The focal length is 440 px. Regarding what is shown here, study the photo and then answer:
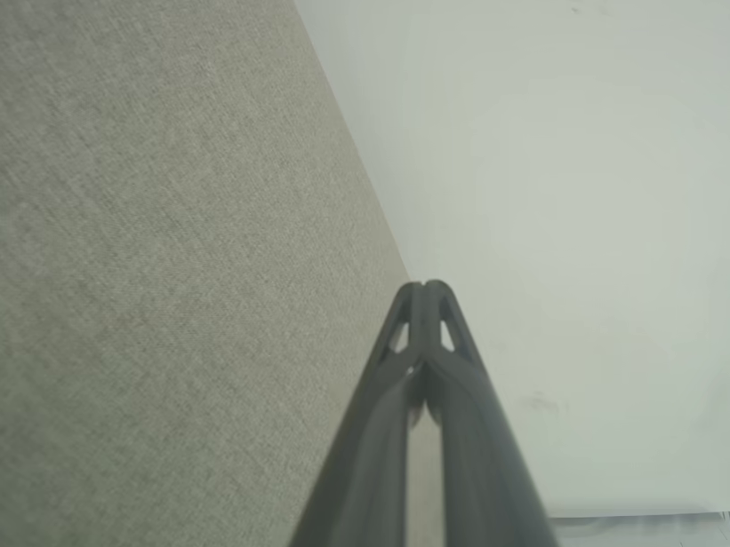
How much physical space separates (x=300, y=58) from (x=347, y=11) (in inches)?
9.21

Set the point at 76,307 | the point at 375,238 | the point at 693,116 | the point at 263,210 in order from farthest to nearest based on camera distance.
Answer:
the point at 693,116 → the point at 375,238 → the point at 263,210 → the point at 76,307

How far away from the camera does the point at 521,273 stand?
0.69 metres

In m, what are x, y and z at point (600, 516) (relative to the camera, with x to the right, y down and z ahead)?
(0.620, 0.652, 1.076)

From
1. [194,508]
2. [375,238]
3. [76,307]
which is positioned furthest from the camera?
[375,238]

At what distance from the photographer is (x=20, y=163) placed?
0.15 meters

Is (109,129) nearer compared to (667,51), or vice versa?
(109,129)

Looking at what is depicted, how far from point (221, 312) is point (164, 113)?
0.305ft

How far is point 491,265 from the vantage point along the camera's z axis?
69.4 centimetres

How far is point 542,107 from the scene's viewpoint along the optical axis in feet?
1.74

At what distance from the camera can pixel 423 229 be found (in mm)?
680

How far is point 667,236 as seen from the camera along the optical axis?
0.59 m

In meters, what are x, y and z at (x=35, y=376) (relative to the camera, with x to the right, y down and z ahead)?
(-0.099, 0.031, 0.147)

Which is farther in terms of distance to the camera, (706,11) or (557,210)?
(557,210)

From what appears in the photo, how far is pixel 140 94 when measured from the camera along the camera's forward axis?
19.7 cm

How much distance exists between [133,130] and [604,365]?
0.83m

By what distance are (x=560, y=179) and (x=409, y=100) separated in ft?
0.78

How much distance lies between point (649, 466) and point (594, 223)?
2.273 ft

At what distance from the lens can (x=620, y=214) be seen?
1.940 ft

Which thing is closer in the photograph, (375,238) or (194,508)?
(194,508)

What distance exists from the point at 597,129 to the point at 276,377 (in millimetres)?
517

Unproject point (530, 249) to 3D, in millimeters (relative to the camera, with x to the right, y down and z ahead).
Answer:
(260, -40, 660)

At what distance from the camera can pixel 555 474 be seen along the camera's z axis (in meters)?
1.01
